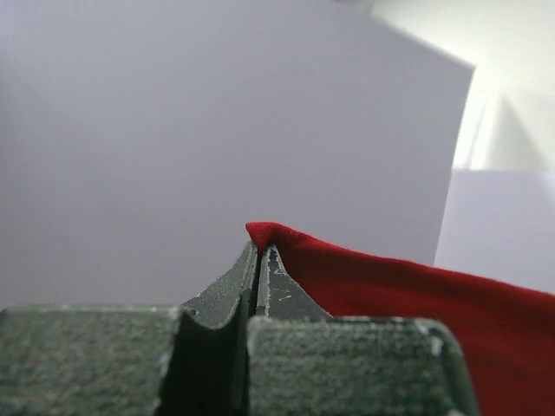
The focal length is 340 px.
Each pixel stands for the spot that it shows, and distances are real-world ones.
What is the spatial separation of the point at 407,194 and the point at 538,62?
556 millimetres

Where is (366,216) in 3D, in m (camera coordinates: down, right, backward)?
(0.017, 0.258, -0.972)

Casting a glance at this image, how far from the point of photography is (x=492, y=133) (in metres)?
1.072

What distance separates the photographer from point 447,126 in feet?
3.451

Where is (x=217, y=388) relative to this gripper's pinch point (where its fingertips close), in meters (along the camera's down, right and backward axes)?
(0.013, -0.004, 0.092)

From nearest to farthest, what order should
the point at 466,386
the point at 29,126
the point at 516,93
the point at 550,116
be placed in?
1. the point at 466,386
2. the point at 29,126
3. the point at 550,116
4. the point at 516,93

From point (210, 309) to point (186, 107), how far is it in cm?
75.5

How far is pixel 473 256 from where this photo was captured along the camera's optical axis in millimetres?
961

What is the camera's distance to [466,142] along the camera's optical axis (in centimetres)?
113.4

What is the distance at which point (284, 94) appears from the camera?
0.845 meters

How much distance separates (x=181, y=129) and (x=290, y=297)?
2.427 ft

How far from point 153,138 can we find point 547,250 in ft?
3.121

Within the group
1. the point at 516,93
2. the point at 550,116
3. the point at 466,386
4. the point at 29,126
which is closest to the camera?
the point at 466,386

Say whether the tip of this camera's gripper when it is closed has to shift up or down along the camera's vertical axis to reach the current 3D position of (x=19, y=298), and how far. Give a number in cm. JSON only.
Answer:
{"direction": "down", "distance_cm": 16.1}

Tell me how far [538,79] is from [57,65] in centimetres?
125.0

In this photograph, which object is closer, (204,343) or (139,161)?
(204,343)

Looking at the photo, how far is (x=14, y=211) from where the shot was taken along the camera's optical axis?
0.664 meters

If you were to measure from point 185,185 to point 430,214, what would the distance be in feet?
2.464

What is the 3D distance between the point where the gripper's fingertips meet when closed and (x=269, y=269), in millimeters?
40

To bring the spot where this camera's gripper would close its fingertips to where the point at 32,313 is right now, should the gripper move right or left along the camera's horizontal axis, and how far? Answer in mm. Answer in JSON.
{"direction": "left", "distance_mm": 18}

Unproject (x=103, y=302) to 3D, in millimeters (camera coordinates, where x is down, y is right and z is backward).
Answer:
(204, -379, -739)

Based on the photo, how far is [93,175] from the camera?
708mm

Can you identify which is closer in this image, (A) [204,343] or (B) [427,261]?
(A) [204,343]

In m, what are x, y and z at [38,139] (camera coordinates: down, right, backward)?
(-0.140, -0.473, -0.668)

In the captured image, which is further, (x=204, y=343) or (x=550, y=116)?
(x=550, y=116)

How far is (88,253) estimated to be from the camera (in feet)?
2.360

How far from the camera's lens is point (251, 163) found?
0.832m
